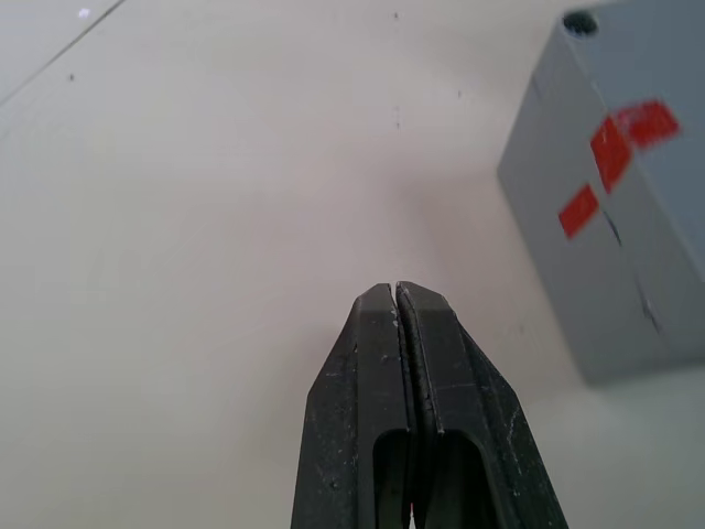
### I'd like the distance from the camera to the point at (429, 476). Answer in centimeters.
About 6.1cm.

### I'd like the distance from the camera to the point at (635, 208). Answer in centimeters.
About 8.6cm.

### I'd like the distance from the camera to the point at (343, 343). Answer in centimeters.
About 7.4cm.

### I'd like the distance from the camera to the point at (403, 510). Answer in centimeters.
About 6.3cm.

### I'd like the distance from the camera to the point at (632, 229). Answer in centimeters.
About 8.8cm.

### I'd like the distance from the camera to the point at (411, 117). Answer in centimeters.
About 15.5cm.

